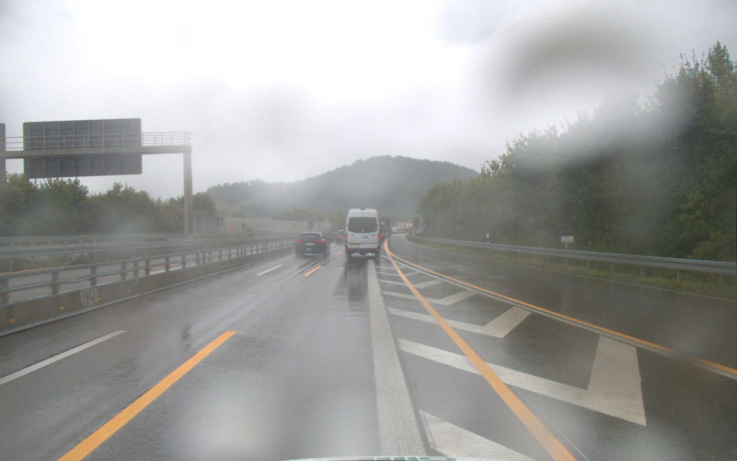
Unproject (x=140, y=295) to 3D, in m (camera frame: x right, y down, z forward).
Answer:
(-5.30, 1.49, 14.02)

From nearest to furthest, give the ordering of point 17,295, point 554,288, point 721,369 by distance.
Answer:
1. point 721,369
2. point 17,295
3. point 554,288

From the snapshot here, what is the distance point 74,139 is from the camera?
49.3m

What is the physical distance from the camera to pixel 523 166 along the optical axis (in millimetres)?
39050

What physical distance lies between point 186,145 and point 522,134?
2551 cm

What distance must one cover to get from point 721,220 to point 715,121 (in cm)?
342

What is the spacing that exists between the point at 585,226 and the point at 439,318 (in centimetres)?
2355

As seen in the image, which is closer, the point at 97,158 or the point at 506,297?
the point at 506,297

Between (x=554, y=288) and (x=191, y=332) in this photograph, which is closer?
(x=191, y=332)

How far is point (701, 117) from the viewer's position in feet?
74.1

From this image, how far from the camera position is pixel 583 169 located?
3170cm

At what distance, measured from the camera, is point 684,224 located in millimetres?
23537

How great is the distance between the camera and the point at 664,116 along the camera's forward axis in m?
24.7

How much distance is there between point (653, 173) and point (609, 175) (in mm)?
2925

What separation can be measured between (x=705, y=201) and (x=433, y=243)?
38445 mm

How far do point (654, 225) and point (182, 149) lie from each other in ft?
116

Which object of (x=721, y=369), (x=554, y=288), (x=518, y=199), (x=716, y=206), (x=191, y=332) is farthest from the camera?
(x=518, y=199)

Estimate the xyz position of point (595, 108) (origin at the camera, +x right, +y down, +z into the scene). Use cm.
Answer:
(1096, -559, 3077)

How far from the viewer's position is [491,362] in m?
7.23

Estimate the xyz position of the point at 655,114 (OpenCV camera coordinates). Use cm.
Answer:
(1124, -428, 2480)

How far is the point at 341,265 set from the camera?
109 ft

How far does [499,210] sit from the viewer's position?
1919 inches

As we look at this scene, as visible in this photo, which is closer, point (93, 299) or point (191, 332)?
point (93, 299)
